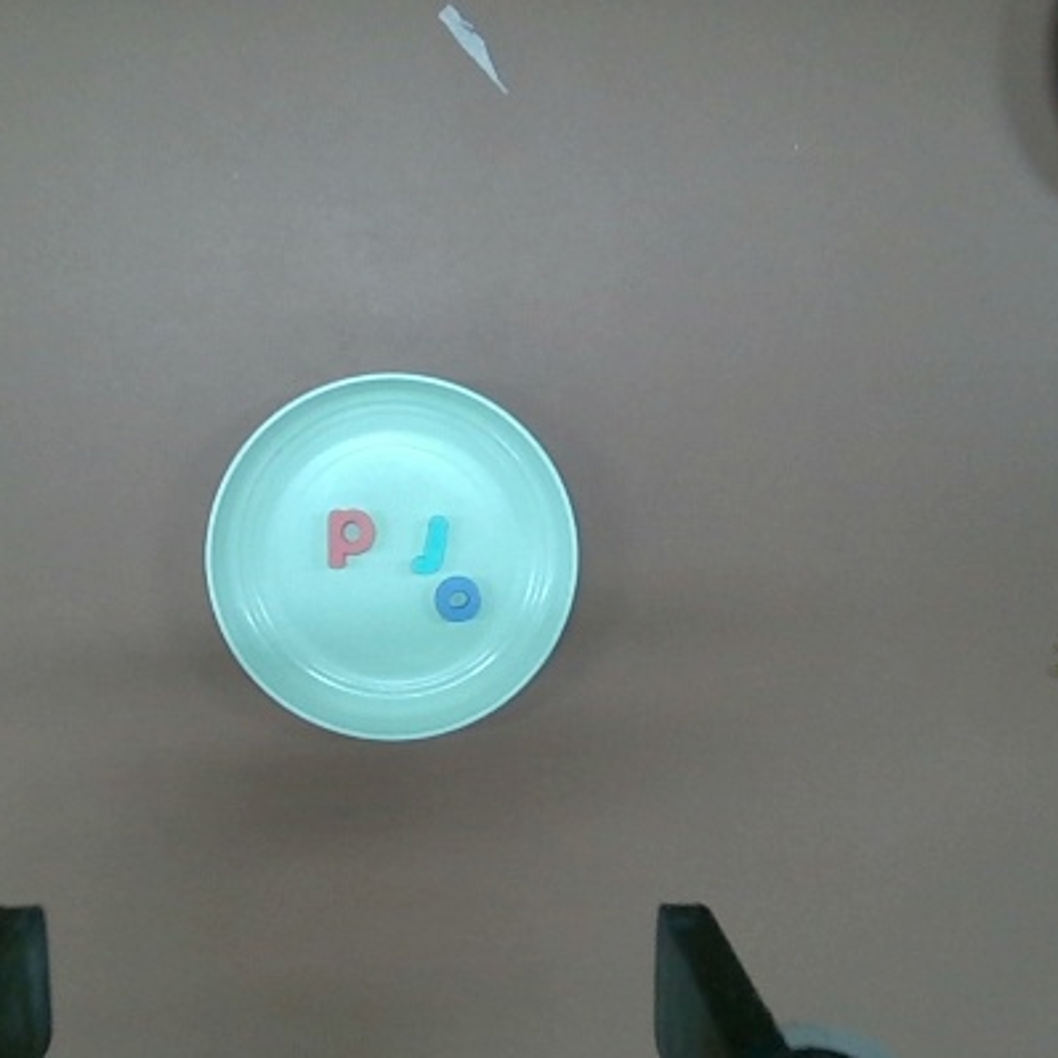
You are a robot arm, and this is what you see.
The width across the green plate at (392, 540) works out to 0.198 metres.
